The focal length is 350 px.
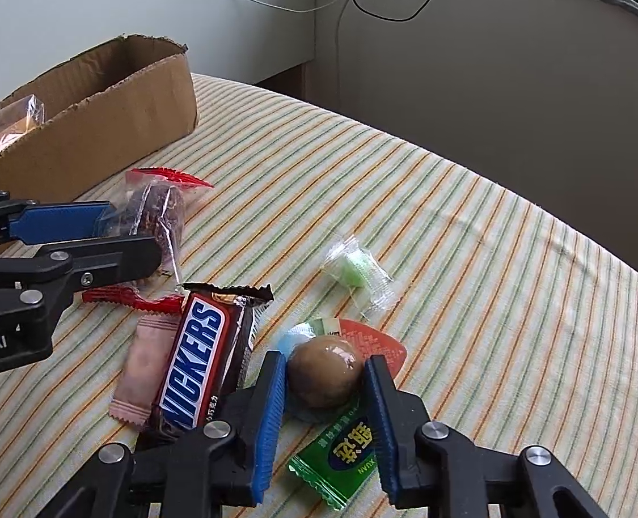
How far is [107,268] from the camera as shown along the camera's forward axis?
108 mm

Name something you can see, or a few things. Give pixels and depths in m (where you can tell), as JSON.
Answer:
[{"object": "green packet", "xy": [342, 451], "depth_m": 0.102}, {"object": "pink packet", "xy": [143, 366], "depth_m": 0.121}, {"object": "clear wrapper", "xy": [326, 374]}]

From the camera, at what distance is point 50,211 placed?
12.5 centimetres

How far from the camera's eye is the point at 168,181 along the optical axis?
0.162 metres

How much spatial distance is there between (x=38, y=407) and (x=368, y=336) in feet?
0.487

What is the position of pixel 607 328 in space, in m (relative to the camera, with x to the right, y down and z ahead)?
(0.154, 0.035, 0.137)

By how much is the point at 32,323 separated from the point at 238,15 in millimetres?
561

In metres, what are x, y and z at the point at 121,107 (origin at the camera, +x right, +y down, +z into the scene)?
(-0.119, -0.093, 0.173)

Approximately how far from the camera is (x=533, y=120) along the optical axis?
1.480 ft

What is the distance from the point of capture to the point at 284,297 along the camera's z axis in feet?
0.490

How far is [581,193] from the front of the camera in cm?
46.4

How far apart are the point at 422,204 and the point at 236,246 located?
0.335 feet

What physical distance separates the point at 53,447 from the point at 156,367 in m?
0.063

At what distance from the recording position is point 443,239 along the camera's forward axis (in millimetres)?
172

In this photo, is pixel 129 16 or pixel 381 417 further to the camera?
pixel 129 16

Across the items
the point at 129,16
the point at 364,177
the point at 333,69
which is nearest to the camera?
the point at 364,177

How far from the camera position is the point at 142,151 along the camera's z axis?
20.9 cm

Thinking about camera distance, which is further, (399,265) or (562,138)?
(562,138)
